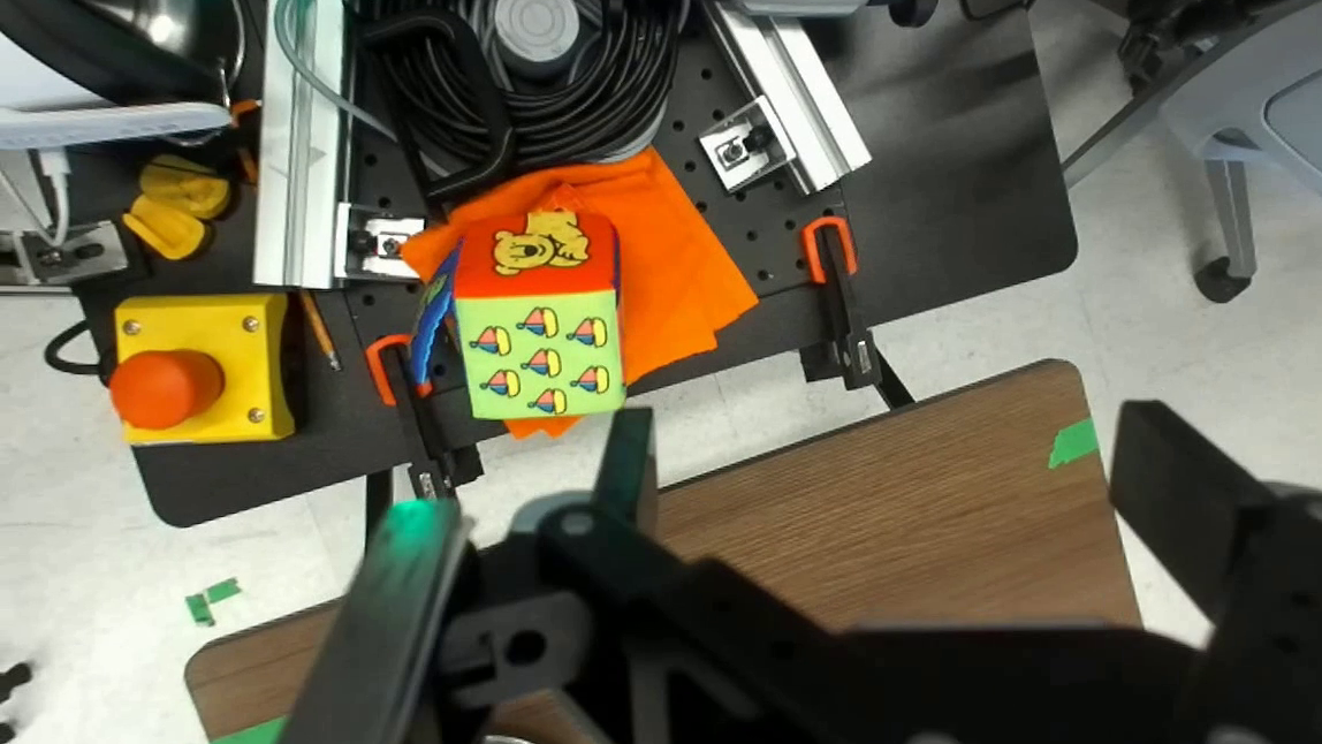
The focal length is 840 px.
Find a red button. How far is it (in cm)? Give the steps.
Location: (166, 389)
Endpoints: (166, 351), (166, 429)
Apparent span = 429 − 351 = 78 px
True span ≈ 4.0 cm
Distance from the camera = focal length × true span ÷ apparent span = 840 × 4.0 ÷ 78 = 43.1 cm
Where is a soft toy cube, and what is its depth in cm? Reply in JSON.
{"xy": [540, 321], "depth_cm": 41.7}
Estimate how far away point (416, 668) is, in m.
0.087
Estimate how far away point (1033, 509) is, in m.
0.610
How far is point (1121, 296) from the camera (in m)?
1.375
